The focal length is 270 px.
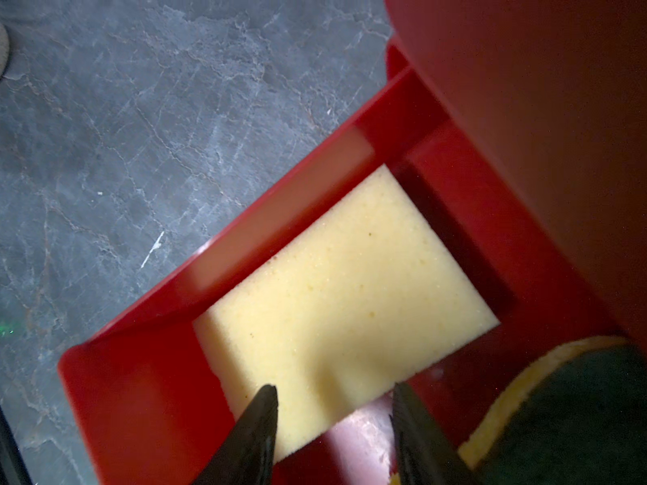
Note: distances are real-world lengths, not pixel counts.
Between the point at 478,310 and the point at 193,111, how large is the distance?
18.8 cm

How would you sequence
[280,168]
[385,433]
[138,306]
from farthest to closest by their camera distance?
[280,168] > [385,433] > [138,306]

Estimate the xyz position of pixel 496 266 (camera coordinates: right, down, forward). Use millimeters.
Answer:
(76, 10, 116)

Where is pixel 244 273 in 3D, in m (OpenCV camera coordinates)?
(-0.036, 0.013, 0.128)

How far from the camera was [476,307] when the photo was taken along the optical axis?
0.321ft

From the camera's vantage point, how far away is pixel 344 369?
4.38 inches

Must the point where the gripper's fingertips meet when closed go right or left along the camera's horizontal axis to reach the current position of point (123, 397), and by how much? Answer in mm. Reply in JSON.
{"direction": "left", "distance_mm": 80}

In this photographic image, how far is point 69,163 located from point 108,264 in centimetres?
8.1

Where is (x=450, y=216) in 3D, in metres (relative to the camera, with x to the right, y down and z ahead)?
(0.059, -0.011, 0.123)

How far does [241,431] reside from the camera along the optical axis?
0.071 m

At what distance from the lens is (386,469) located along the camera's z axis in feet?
0.410

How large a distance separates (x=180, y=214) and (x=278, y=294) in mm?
92

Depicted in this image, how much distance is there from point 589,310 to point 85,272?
280mm

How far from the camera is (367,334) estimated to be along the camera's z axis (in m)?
0.109

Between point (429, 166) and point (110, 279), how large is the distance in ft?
0.670

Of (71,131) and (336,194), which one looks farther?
(71,131)

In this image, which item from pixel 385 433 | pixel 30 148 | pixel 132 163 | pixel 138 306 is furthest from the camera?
pixel 30 148

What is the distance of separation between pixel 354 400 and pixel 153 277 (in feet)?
0.453

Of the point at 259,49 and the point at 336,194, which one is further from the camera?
the point at 259,49

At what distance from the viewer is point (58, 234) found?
20.0cm

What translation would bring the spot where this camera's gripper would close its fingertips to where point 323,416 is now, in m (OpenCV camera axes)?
(-0.005, 0.017, 0.018)

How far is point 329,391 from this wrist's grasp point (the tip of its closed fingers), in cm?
1.9

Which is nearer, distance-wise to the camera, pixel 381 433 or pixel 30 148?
pixel 381 433

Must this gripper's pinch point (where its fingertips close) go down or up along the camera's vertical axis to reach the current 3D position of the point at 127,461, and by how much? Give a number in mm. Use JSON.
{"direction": "down", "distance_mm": 20}

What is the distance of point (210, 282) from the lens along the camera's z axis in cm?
11.5

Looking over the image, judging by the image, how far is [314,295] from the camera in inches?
4.61

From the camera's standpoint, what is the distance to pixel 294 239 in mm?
124
